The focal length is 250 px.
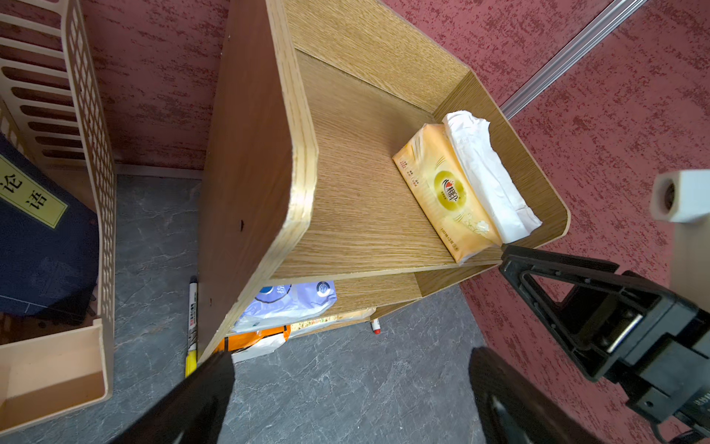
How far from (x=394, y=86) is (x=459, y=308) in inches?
23.97

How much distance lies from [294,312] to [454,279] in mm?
245

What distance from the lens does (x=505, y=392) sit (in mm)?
75

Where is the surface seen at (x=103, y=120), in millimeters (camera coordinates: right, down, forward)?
(-331, -125, 331)

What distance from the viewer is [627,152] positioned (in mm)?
533

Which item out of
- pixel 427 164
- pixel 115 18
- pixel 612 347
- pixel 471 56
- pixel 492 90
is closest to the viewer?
pixel 612 347

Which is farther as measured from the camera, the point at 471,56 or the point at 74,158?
the point at 471,56

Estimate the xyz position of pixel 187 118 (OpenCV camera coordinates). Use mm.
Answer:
(-282, -162, 424)

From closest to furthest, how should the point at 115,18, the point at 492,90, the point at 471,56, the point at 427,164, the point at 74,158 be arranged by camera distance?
the point at 427,164, the point at 115,18, the point at 74,158, the point at 471,56, the point at 492,90

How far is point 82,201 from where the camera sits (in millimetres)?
369

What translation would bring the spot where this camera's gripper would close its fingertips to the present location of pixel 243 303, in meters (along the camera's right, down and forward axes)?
(-0.073, 0.002, 0.071)

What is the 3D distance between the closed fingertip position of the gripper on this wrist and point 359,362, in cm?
44.2

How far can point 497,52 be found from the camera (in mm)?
530

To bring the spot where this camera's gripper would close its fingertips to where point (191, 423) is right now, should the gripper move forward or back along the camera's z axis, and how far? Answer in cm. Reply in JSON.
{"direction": "back", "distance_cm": 2.3}

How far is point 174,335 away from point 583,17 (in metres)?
0.95

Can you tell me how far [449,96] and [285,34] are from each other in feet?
1.13

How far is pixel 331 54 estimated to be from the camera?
301 mm

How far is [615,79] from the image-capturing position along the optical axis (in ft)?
1.78

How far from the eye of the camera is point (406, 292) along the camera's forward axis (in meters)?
0.40

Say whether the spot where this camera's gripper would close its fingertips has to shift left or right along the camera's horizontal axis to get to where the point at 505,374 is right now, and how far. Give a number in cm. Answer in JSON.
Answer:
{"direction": "right", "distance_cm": 4.7}

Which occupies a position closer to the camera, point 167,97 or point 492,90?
point 167,97

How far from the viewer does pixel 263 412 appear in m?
0.37

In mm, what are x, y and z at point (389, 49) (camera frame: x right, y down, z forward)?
(48, -205, 319)

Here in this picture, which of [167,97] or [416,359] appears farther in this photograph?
[416,359]

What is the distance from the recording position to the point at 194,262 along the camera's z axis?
41.9 cm

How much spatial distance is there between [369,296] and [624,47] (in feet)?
2.43

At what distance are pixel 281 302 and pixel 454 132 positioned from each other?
224 millimetres
